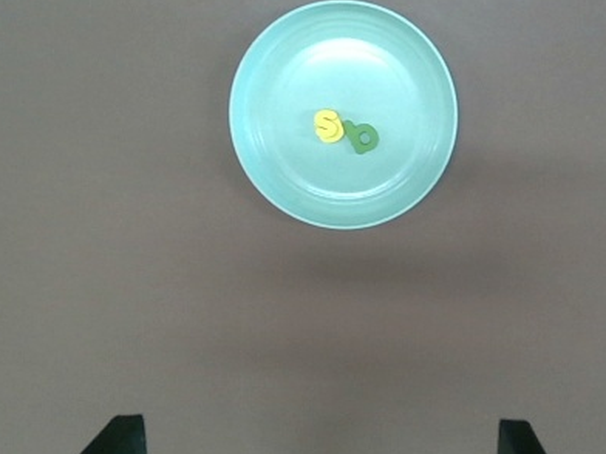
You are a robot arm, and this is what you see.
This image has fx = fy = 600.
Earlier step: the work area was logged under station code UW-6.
> Looking at this photo, what's the depth of the spot at pixel [235, 451]? A rough figure will do. Answer in a sentence.
I'd say 66 centimeters.
> Of the green plate at pixel [271, 161] and the spot at pixel [294, 451], which sits deeper in the scene? Answer in a sentence.
The spot at pixel [294, 451] is the more distant one.
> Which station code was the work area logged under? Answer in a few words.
Station code UW-6
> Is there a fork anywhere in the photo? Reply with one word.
No
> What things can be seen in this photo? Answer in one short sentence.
A turquoise plate holding a yellow letter and a green letter sits on a grey-brown surface, with two dark gripper tips at the bottom edge.
> How much distance separates the camera from the spot at pixel [323, 297]? A rough figure will do. Tell me briefly.
Approximately 59 centimeters.
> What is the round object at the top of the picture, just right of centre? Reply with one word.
Plate
